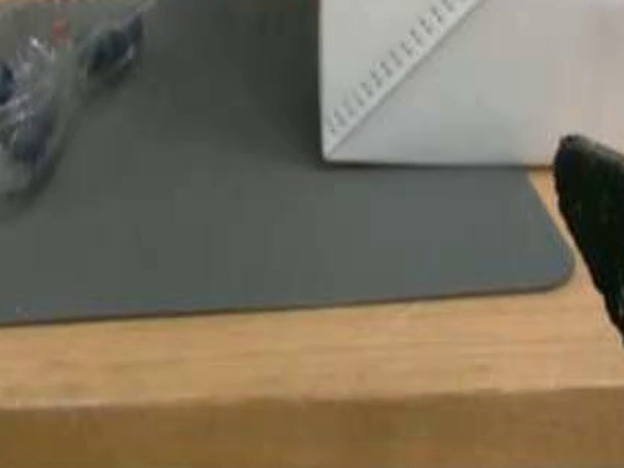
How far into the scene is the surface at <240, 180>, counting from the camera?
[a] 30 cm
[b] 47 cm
[a]
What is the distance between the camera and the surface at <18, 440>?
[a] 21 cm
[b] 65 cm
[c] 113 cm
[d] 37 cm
[a]
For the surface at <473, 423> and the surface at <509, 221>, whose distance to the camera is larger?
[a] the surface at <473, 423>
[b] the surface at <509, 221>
[b]
